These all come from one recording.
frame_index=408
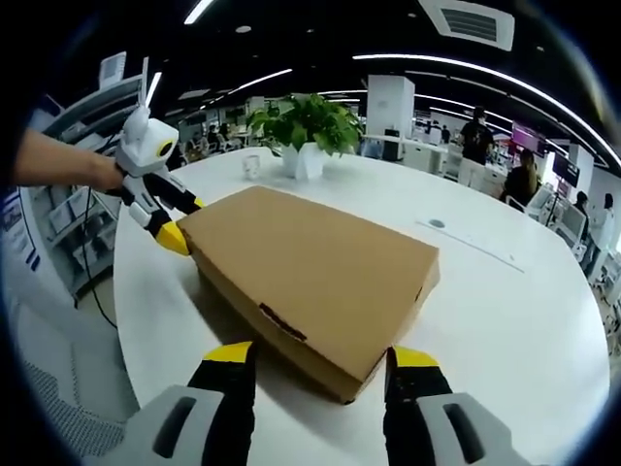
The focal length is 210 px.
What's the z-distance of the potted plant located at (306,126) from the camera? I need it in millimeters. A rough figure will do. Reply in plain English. Measured from the camera, the potted plant located at (306,126) is 523 millimeters away.
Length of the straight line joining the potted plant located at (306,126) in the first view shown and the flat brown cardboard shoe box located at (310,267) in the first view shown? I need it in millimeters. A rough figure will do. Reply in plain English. distance from the potted plant located at (306,126) in the first view shown to the flat brown cardboard shoe box located at (310,267) in the first view shown is roughly 528 millimeters
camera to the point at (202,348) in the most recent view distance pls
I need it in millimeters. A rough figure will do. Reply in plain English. The camera sees the point at (202,348) in the most recent view at a depth of 185 millimeters.
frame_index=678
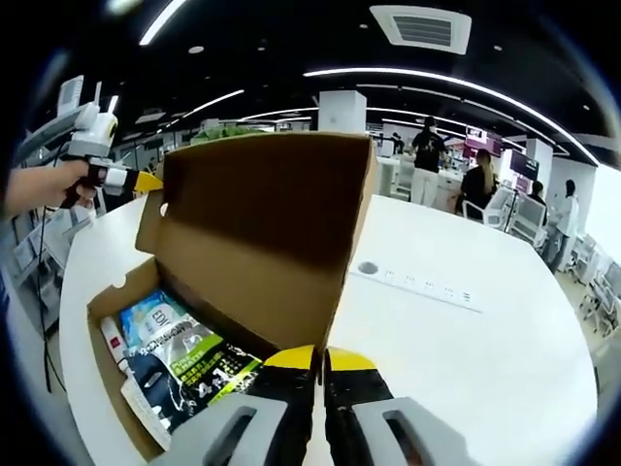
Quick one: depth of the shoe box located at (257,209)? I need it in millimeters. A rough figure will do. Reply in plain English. The shoe box located at (257,209) lies at roughly 174 millimeters from the camera.
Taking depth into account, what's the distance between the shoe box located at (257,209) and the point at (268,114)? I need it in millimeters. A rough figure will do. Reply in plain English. The estimated distance from the point at (268,114) to the shoe box located at (257,209) is 6617 millimeters.
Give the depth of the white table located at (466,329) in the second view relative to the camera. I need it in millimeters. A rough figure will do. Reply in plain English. From the lens, the white table located at (466,329) in the second view is about 249 millimeters away.
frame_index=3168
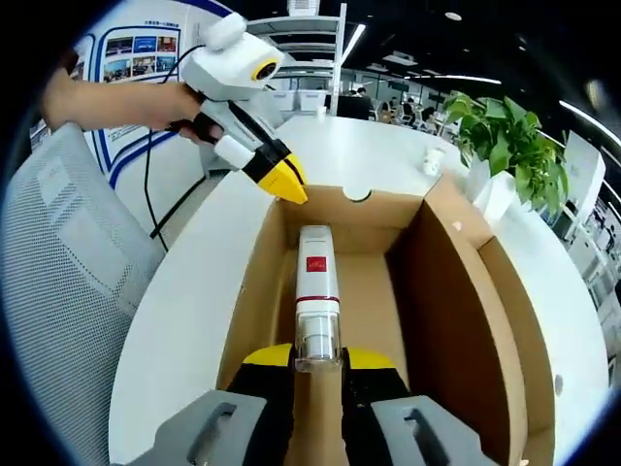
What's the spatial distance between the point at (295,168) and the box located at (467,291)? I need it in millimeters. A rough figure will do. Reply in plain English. The distance of the point at (295,168) from the box located at (467,291) is about 187 millimeters.
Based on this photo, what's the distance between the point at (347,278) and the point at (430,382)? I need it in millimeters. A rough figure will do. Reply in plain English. Taking depth into account, the point at (347,278) and the point at (430,382) are 141 millimeters apart.
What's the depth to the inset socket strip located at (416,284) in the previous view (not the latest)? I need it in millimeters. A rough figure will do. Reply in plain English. The inset socket strip located at (416,284) in the previous view (not the latest) sits 352 millimeters from the camera.
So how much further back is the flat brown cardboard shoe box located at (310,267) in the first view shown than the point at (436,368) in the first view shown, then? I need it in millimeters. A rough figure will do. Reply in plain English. The flat brown cardboard shoe box located at (310,267) in the first view shown is farther from the camera than the point at (436,368) in the first view shown by 78 millimeters.
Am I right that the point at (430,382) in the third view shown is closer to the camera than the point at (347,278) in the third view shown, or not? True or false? true
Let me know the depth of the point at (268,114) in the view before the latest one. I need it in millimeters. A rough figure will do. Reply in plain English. The photo places the point at (268,114) in the view before the latest one at a depth of 5137 millimeters.
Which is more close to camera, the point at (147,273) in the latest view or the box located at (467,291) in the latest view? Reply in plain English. Depth-wise, of the point at (147,273) in the latest view and the box located at (467,291) in the latest view, the nearer is the box located at (467,291) in the latest view.
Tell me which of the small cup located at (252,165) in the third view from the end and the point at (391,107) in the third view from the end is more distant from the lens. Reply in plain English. Depth comparison of the small cup located at (252,165) in the third view from the end and the point at (391,107) in the third view from the end: the farther is the point at (391,107) in the third view from the end.
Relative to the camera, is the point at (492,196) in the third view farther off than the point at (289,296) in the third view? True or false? true
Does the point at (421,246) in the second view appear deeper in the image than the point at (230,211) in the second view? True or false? true
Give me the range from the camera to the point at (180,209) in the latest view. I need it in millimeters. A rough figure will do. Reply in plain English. Measured from the camera, the point at (180,209) in the latest view is 1625 millimeters away.
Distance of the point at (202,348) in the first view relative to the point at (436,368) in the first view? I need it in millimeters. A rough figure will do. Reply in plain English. The vector from the point at (436,368) in the first view to the point at (202,348) in the first view has a length of 223 millimeters.
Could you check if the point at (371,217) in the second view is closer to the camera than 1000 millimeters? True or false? true
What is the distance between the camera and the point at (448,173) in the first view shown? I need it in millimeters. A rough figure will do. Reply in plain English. The point at (448,173) in the first view shown lies at roughly 2405 millimeters from the camera.
